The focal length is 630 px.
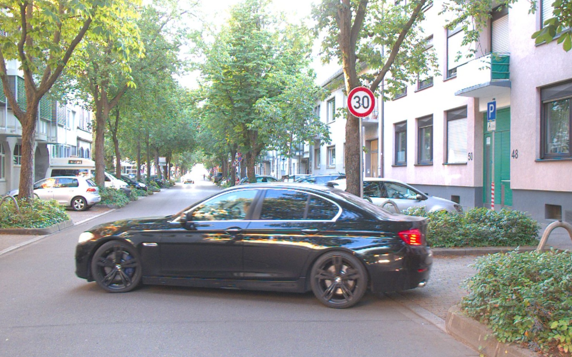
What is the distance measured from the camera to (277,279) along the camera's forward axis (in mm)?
7737

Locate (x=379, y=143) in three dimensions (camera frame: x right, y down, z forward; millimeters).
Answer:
(4793, -1680, 32148)

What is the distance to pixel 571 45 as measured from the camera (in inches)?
614

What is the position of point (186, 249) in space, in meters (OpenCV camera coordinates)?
(-1.26, 0.86, 7.99)

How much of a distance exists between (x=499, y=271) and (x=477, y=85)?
14477 mm

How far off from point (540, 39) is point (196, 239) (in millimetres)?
4710

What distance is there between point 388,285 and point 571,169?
10301 millimetres

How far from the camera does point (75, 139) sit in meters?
53.9

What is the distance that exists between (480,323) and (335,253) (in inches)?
80.1

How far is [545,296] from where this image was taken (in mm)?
5594

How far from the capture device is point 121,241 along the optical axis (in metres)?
8.18

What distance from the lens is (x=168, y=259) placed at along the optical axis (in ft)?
26.6

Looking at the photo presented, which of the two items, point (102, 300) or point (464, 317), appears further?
point (102, 300)

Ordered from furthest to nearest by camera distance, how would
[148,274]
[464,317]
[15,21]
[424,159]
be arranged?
[424,159]
[15,21]
[148,274]
[464,317]

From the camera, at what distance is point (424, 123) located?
85.9ft

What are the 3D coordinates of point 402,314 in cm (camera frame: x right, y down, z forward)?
(135, 150, 729)

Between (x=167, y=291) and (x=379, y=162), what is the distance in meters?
24.7

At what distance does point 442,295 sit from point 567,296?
8.34ft

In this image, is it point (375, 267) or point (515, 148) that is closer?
point (375, 267)

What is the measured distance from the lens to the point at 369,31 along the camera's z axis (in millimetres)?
15812

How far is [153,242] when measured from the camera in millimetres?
8016

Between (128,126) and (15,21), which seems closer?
(15,21)

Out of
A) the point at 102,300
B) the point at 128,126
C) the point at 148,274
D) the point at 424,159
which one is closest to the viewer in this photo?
the point at 102,300
